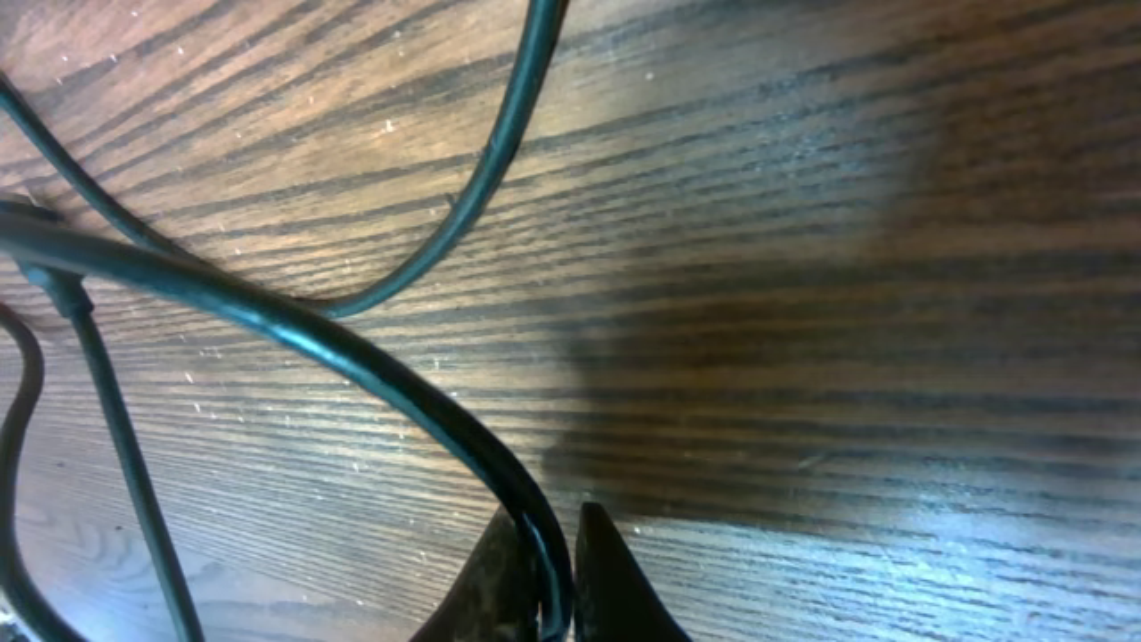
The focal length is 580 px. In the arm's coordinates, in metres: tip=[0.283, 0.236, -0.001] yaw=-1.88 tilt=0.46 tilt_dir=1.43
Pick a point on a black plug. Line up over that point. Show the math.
Black plug: pixel (61, 293)
Spot straight below the gripper: (586, 495)
Offset right in the picture ≈ -0.152 m
Offset up in the picture ≈ 0.007 m
Picture right, in the arm's axes = (cos(yaw), sin(yaw)) = (cos(-1.88), sin(-1.88)) = (-0.304, -0.953)
Picture up, in the arm's axes = (-sin(yaw), cos(yaw)) = (0.953, -0.304)
Move = offset right × picture right + offset up × picture up = -0.152 × (-0.304, -0.953) + 0.007 × (0.953, -0.304) = (0.053, 0.143) m
Goal = tip + move = (0.283, 0.236) + (0.053, 0.143) = (0.336, 0.379) m
Length of the move = √(0.053² + 0.143²) = 0.153 m
Lined up to begin with (within 0.02 m)? 0.153 ≥ 0.02, so no
